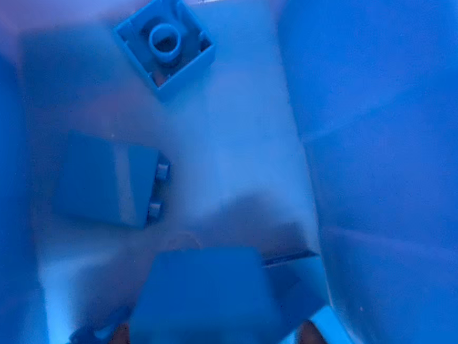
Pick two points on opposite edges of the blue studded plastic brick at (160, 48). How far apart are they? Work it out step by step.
Real size ~ 3.3 cm
Edge pixels: (135, 67), (198, 21)
Size in the image = sqrt((198 - 135)**2 + (67 - 21)**2) = 78 px
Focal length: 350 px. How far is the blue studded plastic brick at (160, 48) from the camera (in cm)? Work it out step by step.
Depth = focal length * real size / size in the image = 350 * 3.3 / 78 = 14.8 cm
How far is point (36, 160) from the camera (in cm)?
16.2
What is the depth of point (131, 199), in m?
0.15
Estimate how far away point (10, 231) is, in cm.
14.1
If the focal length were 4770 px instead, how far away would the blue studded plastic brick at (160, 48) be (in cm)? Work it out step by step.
Depth = focal length * real size / size in the image = 4770 * 3.3 / 78 = 201.8 cm
